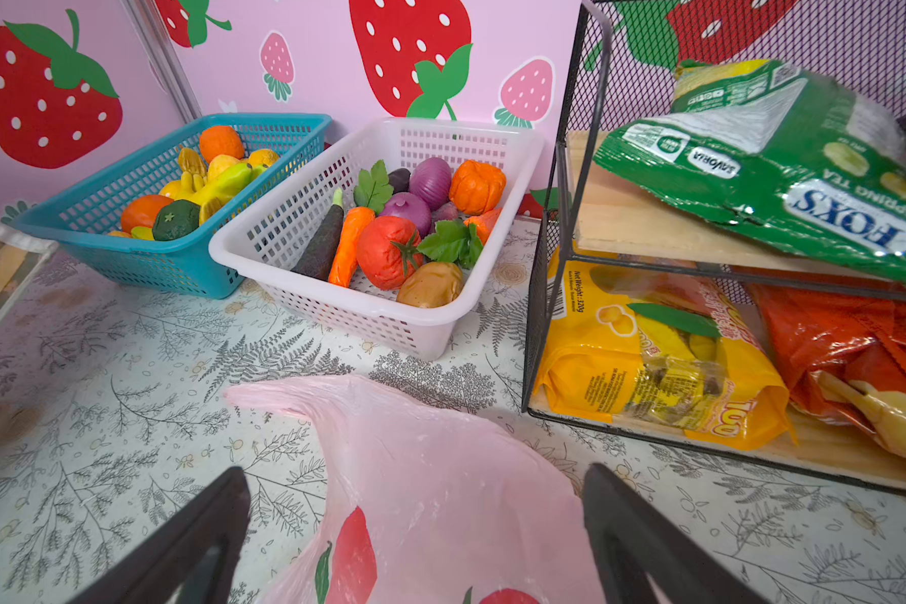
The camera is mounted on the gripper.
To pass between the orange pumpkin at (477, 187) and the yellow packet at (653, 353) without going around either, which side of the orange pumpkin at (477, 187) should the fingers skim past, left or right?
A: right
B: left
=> A
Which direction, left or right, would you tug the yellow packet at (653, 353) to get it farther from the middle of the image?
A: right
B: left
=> A
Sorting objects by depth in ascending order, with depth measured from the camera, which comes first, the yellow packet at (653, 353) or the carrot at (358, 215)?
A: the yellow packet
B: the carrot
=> A
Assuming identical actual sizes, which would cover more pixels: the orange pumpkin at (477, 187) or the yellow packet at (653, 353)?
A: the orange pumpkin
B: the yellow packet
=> B
